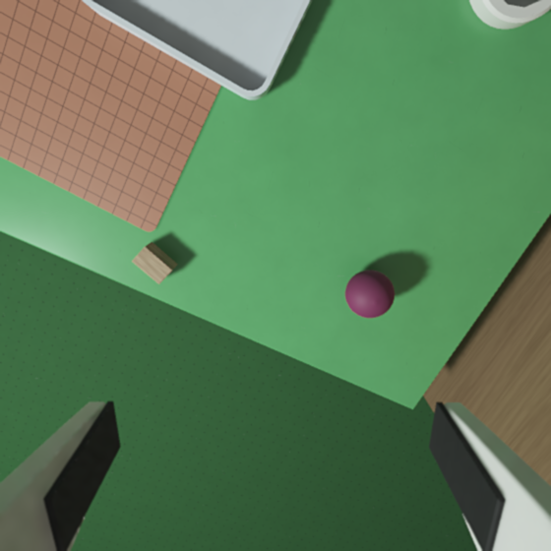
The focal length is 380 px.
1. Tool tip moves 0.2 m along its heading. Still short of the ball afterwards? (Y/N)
Y.
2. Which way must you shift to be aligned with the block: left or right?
Should be left.
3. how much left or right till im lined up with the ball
Roughly 0.103 m to the right for the ball.
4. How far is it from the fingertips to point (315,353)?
I'd put it at 0.386 m.
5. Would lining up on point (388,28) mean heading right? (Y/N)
Y.
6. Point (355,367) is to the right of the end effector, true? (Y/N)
Y.
